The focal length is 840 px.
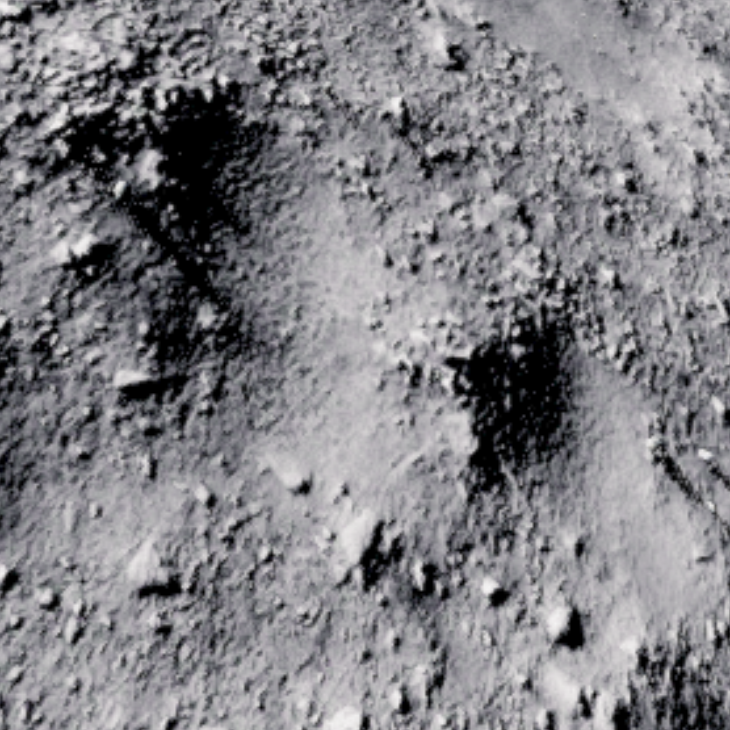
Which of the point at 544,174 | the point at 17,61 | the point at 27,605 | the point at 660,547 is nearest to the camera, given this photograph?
the point at 27,605

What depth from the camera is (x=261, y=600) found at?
62.9 inches

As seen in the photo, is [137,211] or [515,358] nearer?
[137,211]

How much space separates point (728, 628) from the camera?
7.92 feet

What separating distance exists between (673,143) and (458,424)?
7.74 feet

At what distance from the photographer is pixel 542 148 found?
3183 mm

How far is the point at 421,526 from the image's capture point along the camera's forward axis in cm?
194

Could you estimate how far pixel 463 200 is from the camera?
8.84ft

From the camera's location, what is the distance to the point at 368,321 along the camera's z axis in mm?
2154

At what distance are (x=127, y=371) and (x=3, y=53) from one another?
855 mm

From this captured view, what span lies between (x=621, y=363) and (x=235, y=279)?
133 centimetres

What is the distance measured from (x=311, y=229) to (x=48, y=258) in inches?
30.0

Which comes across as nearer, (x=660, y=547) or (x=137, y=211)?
(x=137, y=211)

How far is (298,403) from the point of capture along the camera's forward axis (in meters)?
1.88

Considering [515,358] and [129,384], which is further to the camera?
[515,358]

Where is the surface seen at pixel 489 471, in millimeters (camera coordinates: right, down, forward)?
(274, 245, 2162)

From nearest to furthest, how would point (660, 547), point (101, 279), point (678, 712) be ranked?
point (101, 279), point (678, 712), point (660, 547)

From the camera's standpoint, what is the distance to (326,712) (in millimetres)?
1583

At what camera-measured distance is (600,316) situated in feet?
9.26

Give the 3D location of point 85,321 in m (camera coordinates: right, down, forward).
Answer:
(-0.57, -0.09, 1.62)

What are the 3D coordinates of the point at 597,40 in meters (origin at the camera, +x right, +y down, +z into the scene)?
(1.06, -1.56, 4.22)

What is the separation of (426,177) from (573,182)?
78 centimetres

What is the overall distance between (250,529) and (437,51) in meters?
2.13
